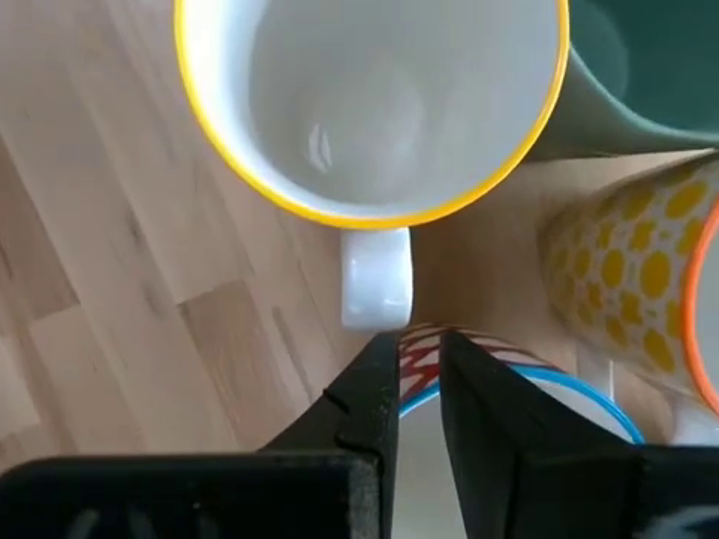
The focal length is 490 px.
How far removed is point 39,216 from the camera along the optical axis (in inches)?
9.83

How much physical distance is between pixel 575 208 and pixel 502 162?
4.24 inches

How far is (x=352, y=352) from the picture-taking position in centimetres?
26.4

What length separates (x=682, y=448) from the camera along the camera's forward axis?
0.122 ft

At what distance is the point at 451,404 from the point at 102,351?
22.5cm

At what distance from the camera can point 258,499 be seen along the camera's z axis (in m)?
0.04

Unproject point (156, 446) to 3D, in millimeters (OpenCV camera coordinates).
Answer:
(-109, 95, 263)

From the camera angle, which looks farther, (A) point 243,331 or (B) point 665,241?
(A) point 243,331

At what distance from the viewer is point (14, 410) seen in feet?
0.84

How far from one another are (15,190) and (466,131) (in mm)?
236

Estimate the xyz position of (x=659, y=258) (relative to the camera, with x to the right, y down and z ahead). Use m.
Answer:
(0.077, -0.003, 0.122)

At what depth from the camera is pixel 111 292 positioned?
0.26m

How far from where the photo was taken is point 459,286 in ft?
0.71

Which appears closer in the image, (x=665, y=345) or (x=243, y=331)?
(x=665, y=345)

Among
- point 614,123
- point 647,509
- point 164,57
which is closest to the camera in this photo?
point 647,509

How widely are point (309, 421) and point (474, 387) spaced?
2.8cm

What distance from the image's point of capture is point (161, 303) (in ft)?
0.84

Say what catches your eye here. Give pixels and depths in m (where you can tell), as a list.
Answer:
- teal mug (700, 75): 0.163 m
- yellow-rimmed white mug (369, 104)
